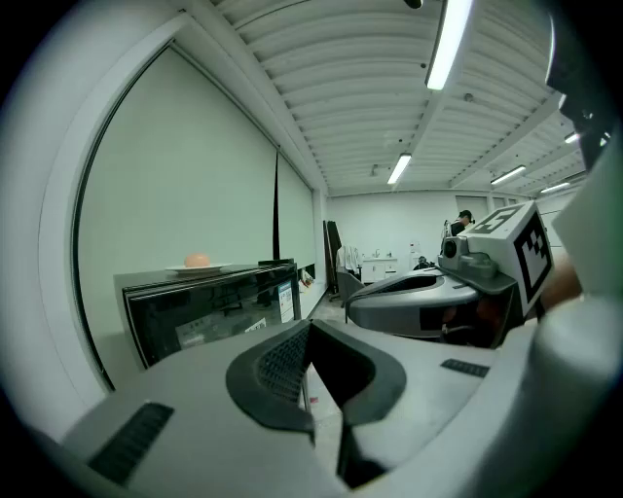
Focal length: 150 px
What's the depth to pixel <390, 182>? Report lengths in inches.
approximately 116.9in
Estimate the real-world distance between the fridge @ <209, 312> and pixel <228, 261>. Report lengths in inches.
approximately 42.2in
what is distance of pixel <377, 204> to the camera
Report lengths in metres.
approximately 4.062m
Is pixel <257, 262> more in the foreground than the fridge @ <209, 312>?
nope
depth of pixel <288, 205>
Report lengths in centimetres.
approximately 218.8cm
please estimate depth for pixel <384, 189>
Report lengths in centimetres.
approximately 389.8cm
